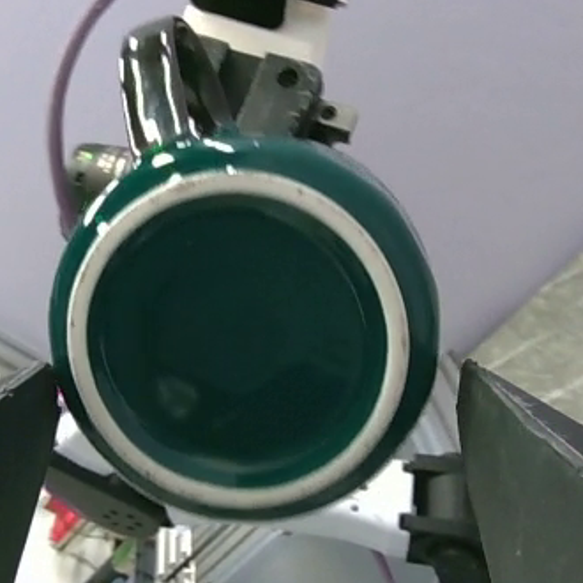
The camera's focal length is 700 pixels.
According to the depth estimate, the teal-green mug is 0.14 metres from the camera.
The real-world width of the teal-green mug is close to 0.07 metres.
